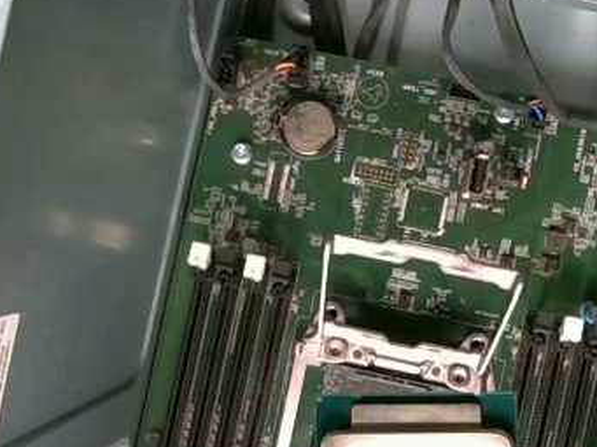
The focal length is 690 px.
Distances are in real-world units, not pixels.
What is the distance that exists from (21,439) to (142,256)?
0.248ft

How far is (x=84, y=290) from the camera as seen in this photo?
20.6 cm

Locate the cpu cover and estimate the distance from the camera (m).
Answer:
(421,251), 0.255 m

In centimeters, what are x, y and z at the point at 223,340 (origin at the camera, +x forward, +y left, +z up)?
(26.6, 2.8, -4.4)

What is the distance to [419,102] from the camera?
0.854 feet

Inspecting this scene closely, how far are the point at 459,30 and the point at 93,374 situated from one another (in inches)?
7.31

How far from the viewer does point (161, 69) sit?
226 millimetres

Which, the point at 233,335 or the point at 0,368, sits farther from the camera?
the point at 233,335

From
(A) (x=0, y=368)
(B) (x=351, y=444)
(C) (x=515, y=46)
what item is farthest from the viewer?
(C) (x=515, y=46)

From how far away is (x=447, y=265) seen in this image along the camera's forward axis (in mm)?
253

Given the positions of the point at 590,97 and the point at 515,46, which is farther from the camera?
the point at 590,97

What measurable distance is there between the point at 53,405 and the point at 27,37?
0.104 m

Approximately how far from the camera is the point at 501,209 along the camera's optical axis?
25.5 cm

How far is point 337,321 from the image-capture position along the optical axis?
0.257m

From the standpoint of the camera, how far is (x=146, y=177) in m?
0.235

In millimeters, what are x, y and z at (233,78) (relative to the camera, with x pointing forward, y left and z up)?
(270, 24, 56)

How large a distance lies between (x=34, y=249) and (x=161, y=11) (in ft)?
0.280

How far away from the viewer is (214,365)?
0.874 ft
